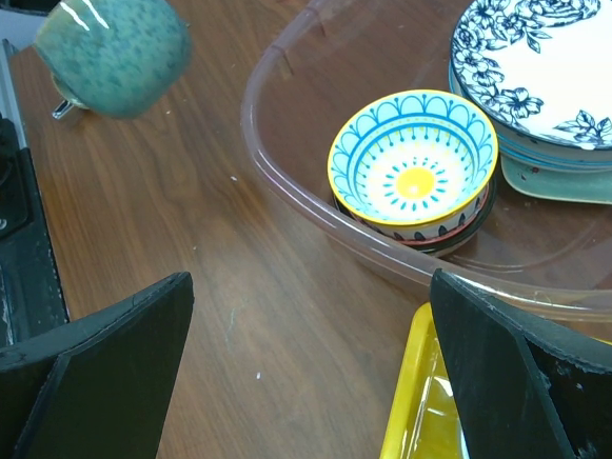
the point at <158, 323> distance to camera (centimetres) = 11.8
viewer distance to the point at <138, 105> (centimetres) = 32.9
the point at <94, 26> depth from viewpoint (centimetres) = 28.9
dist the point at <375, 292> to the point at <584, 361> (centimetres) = 30.9
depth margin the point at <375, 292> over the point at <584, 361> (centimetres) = 30.7
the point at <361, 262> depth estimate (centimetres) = 38.8
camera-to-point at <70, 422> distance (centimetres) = 7.6
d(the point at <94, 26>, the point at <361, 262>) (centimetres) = 28.2
